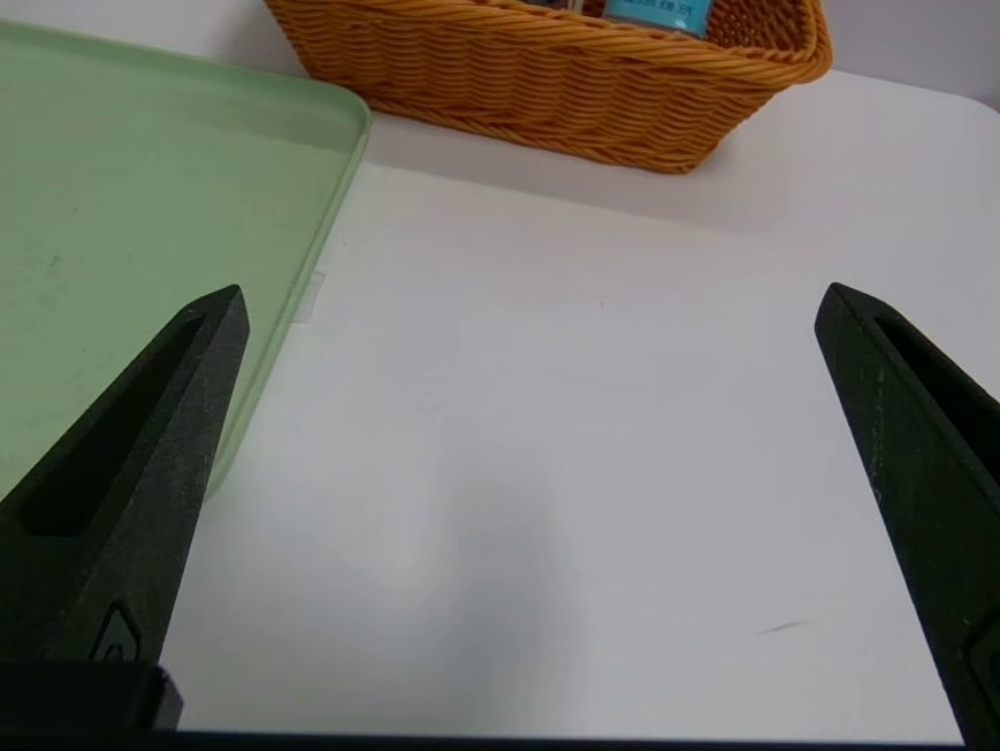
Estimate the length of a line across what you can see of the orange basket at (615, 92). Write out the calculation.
Physical size ≈ 26.0 cm
Edge pixels: (294, 47), (830, 47)
Size in pixels = 830 − 294 = 536 px
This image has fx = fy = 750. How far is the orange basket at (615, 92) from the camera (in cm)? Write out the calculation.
Depth = focal length × physical size / size in pixels = 750 × 26.0 / 536 = 36.4 cm
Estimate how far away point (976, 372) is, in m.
0.344
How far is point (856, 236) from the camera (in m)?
0.399
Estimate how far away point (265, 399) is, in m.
0.284
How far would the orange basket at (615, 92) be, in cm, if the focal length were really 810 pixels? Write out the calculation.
Depth = focal length × physical size / size in pixels = 810 × 26.0 / 536 = 39.3 cm
